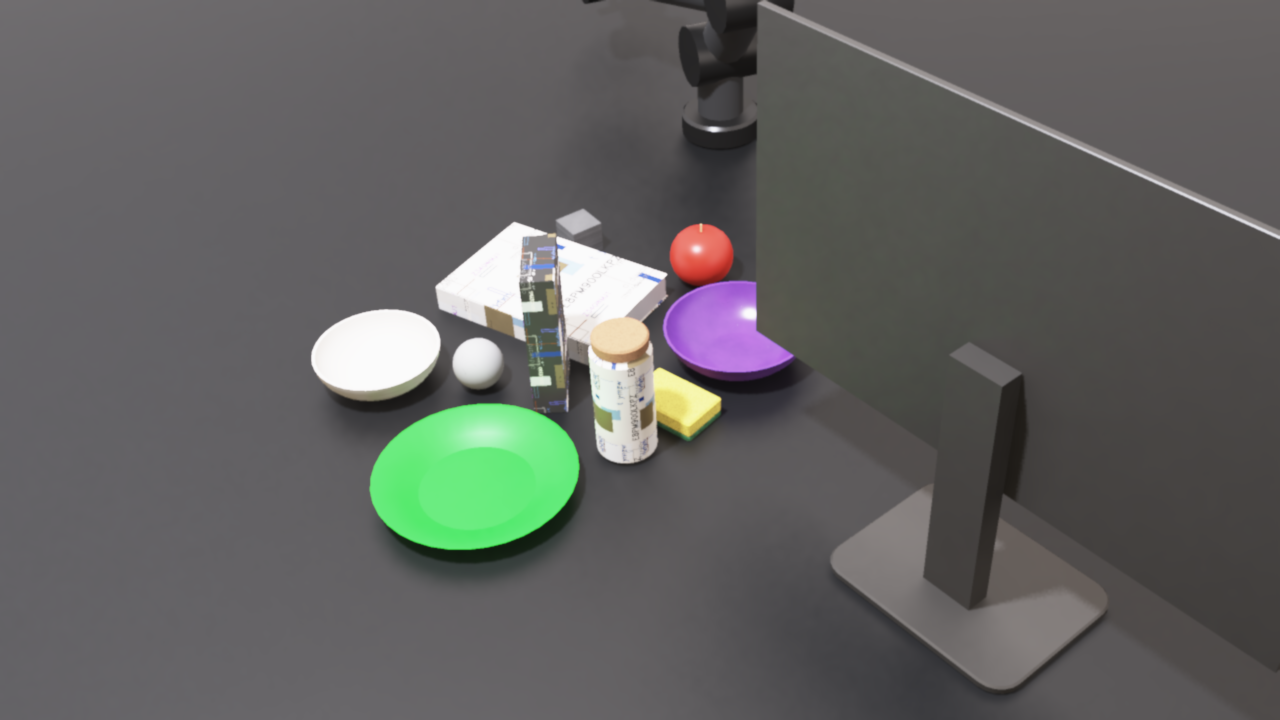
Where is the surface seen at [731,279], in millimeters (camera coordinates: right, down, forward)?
(112, -98, 1730)

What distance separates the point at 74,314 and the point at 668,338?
0.744 m

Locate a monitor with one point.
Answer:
[1021,354]

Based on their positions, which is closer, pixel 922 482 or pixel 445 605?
pixel 445 605

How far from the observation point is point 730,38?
5.988 ft

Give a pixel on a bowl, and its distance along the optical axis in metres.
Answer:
[376,354], 1.642 metres

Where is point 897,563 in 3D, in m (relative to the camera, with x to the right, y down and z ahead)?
(0.245, 0.194, 1.348)

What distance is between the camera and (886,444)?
1.490 m

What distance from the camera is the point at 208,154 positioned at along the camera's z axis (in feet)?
6.638

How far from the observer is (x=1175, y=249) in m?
0.968

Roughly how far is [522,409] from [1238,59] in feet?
4.144

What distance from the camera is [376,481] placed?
145.0 centimetres

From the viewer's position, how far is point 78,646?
1330 mm

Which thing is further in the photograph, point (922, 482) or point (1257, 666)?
point (922, 482)

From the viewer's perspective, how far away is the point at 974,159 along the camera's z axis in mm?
1079

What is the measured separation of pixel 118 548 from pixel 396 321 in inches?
15.85

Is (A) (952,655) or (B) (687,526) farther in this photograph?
(B) (687,526)

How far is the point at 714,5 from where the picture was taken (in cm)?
176.8

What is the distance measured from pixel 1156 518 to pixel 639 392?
0.525 meters
